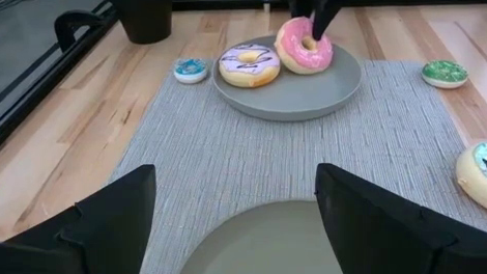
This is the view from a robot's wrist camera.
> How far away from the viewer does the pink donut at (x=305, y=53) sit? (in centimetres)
About 45.2 cm.
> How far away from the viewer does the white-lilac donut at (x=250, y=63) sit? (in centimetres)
About 44.8 cm.
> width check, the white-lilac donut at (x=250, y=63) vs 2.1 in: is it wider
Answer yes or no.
Yes.
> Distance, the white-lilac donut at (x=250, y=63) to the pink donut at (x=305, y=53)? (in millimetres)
roughly 76 mm
